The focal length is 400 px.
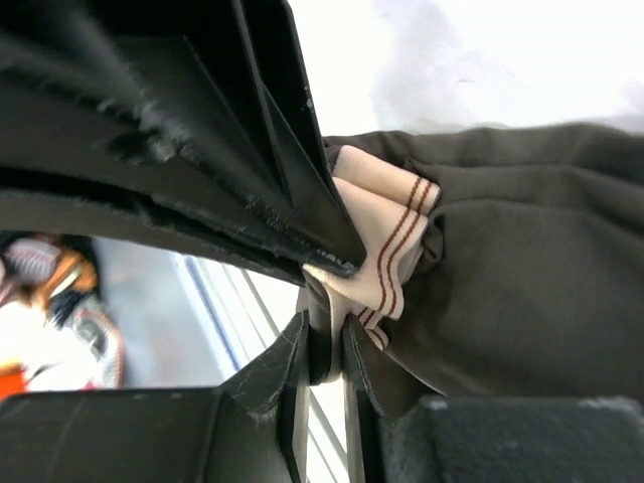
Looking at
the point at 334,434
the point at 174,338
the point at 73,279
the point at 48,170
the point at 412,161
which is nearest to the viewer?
the point at 48,170

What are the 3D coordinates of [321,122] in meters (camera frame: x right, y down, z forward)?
(-0.004, -0.058, 0.183)

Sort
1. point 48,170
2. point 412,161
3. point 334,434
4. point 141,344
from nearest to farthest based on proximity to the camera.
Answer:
point 48,170
point 412,161
point 334,434
point 141,344

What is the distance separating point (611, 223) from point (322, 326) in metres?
0.08

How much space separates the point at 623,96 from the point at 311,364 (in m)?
0.11

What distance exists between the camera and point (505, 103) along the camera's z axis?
11.8 cm

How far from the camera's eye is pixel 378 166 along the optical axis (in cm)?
13.0

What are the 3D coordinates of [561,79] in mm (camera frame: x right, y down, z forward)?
(63, -45, 106)

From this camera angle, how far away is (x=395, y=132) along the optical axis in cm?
14.6

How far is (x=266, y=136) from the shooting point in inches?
3.48

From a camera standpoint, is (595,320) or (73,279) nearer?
(595,320)

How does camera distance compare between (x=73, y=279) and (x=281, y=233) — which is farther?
(x=73, y=279)

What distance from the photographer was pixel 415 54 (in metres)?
0.14

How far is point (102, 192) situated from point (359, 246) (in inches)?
2.80

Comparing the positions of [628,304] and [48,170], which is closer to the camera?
[48,170]

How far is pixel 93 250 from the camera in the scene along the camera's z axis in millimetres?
590

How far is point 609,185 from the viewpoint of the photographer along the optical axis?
0.323 feet

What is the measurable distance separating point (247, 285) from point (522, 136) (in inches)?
7.50

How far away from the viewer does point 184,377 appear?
0.38 metres

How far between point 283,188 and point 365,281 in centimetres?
4.4

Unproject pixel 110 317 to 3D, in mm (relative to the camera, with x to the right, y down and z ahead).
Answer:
(-335, 106, 597)

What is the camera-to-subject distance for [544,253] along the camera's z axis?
4.15 inches

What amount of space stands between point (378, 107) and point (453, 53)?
0.117 ft
